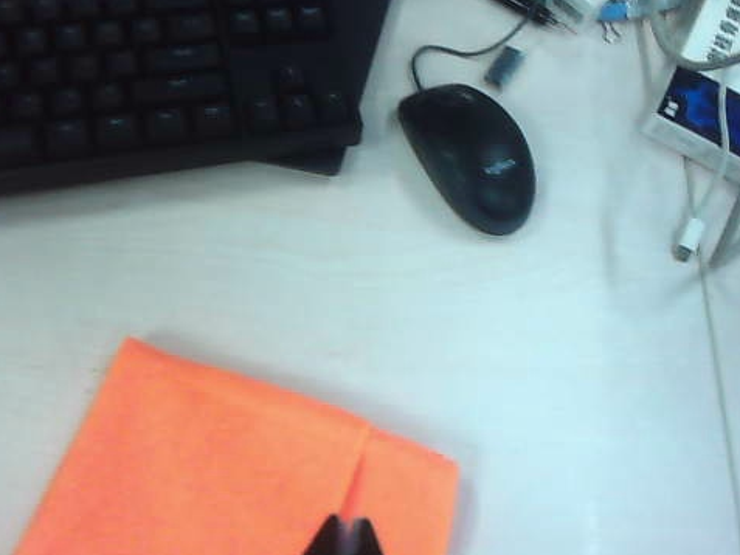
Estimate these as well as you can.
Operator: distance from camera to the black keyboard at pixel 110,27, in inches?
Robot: I'd estimate 15 inches.
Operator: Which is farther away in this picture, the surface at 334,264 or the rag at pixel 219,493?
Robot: Looks like the surface at 334,264.
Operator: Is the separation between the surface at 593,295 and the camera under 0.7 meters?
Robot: yes
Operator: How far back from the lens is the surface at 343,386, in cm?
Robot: Maybe 37 centimeters.
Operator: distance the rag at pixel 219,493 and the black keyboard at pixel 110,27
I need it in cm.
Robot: 25 centimeters
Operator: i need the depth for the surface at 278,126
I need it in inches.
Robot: Looks like 15 inches.
